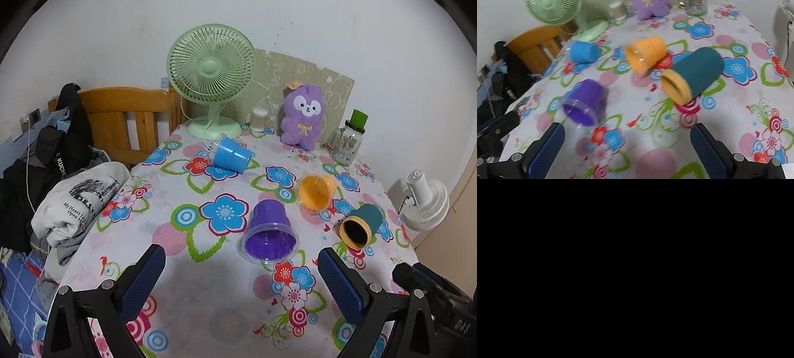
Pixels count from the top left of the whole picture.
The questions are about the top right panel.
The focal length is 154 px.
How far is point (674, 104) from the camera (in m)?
0.25
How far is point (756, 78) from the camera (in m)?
0.21
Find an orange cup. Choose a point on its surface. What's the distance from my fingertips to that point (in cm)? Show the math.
Where the fingertips would meet: at (628, 123), depth: about 12.9 cm
Orange cup: at (645, 56), depth: about 28.7 cm
Forward = object depth - fingertip depth = 28.7 - 12.9 = 15.8 cm
Right of the fingertips: about 3.3 cm
Down from the fingertips: about -8.0 cm
Straight-line distance = sqrt(forward^2 + right^2 + down^2) = sqrt(15.8^2 + 3.3^2 + (-8.0)^2) = 18.0 cm
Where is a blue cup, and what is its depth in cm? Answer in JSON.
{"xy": [584, 52], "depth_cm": 41.1}
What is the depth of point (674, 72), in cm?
22.3
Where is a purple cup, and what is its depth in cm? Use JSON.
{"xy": [585, 105], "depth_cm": 23.9}
